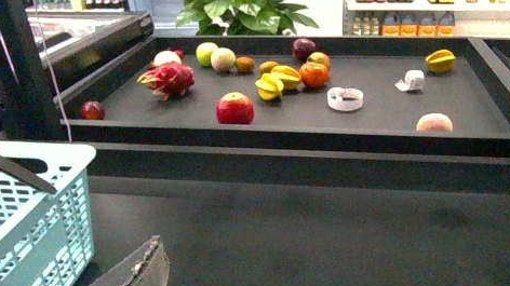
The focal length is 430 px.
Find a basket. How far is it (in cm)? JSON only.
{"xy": [32, 240], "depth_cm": 52.2}
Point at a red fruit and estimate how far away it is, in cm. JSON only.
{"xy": [172, 78], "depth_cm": 119.9}
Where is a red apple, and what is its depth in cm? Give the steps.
Position in the image: (235, 107)
Edges: (216, 107), (253, 107)
Size in pixels = 253 - 216 = 37 px
Actual size ~ 8.8 cm
Distance from the camera = focal length * actual size / size in pixels = 430 * 8.8 / 37 = 102.3 cm
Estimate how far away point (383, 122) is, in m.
1.08
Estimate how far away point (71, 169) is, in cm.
56.3
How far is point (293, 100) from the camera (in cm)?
120.1
